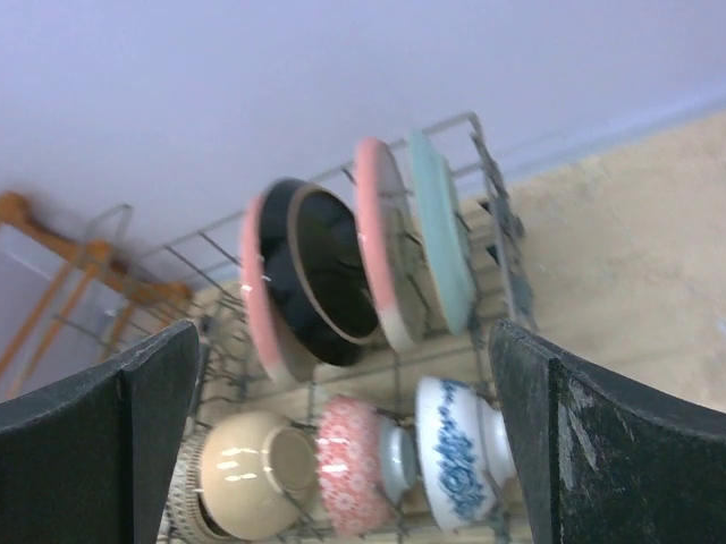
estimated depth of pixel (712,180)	50.4 cm.
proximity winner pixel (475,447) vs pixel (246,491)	Pixel (475,447).
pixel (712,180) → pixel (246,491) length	53.8 cm.
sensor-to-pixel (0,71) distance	58.1 cm.
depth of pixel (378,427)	40.2 cm.
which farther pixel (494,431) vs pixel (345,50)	Pixel (345,50).
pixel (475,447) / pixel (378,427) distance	9.0 cm.
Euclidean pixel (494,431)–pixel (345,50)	42.0 cm.
